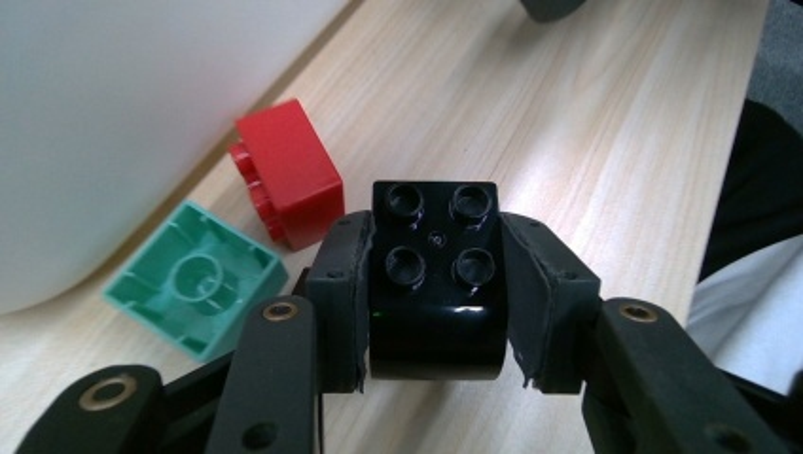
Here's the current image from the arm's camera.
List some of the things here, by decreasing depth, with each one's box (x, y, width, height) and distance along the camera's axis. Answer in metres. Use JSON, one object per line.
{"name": "green toy brick", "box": [104, 201, 184, 160], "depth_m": 0.110}
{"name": "red toy brick", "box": [229, 100, 116, 150], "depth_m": 0.107}
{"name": "black plastic object", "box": [367, 182, 141, 198], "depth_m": 0.096}
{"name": "white plastic container", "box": [0, 0, 347, 314], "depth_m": 0.091}
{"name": "black plastic object", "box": [301, 212, 72, 181], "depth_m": 0.083}
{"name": "black plastic object", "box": [502, 214, 98, 179], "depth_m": 0.081}
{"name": "black plastic object", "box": [206, 297, 110, 157], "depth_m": 0.061}
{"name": "black plastic object", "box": [583, 299, 203, 153], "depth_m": 0.059}
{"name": "black plastic object", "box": [17, 365, 146, 89], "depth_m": 0.058}

